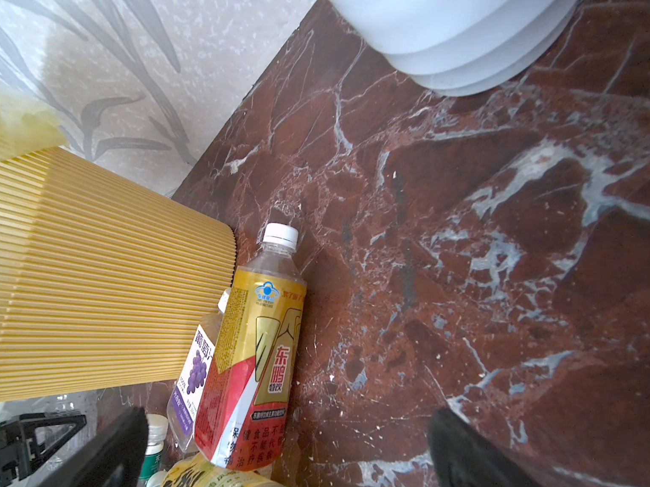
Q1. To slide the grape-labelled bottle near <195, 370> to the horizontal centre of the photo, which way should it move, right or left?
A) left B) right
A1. B

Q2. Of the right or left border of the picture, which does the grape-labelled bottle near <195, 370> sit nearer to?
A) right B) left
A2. B

